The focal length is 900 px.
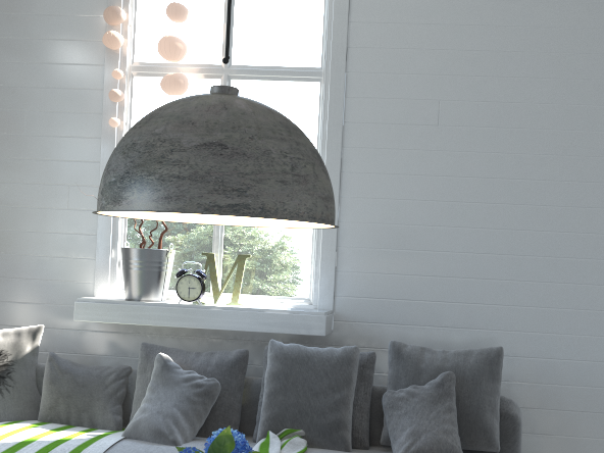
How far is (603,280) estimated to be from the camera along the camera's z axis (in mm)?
5133

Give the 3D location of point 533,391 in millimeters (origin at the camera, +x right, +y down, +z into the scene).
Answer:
(1348, 960, 5163)

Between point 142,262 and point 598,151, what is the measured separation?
8.93 ft

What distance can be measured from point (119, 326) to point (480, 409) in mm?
2273

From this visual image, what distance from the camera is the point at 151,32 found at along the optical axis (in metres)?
5.72

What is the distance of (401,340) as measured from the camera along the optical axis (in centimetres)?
531

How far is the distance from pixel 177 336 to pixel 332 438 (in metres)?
1.36

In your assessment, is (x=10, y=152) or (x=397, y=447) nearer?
(x=397, y=447)

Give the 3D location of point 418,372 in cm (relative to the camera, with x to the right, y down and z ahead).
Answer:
(63, 79, 480)

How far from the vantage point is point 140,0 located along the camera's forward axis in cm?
575

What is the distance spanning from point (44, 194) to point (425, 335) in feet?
8.20

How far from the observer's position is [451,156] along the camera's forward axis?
5310mm

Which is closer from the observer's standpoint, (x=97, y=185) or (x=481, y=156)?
(x=481, y=156)

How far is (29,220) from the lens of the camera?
5.72m

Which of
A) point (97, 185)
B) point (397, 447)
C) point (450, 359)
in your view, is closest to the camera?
point (397, 447)

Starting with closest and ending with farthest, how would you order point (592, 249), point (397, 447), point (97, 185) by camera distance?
point (397, 447)
point (592, 249)
point (97, 185)

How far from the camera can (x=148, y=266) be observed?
5323 millimetres

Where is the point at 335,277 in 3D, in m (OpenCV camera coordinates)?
(0.20, 0.30, 5.39)

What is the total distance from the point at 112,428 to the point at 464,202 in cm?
237

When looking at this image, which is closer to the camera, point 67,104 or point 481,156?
point 481,156

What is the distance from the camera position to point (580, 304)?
16.9 feet

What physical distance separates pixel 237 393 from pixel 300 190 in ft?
10.1

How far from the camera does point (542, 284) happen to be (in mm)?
5187
